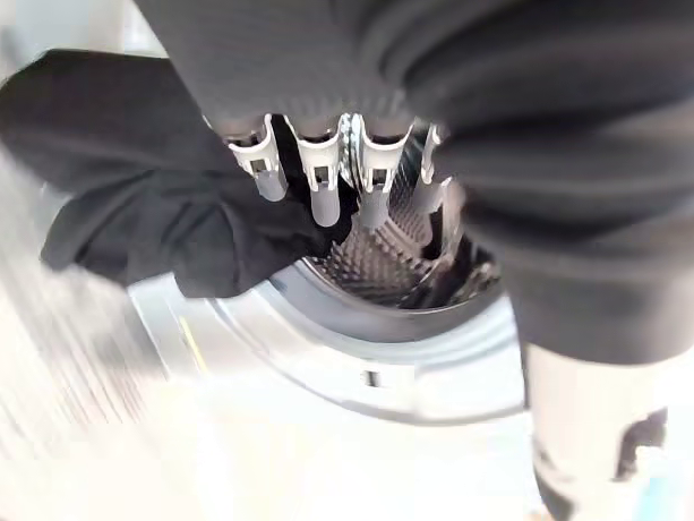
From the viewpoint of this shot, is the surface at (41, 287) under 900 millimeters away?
yes
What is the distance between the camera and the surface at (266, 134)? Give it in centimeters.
14.6 centimeters
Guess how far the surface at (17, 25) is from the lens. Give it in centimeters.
37.9 centimeters
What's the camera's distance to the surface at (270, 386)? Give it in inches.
17.7 inches
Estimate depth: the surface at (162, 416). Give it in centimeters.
56.0 centimeters
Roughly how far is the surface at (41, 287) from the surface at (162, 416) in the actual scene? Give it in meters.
0.262 meters
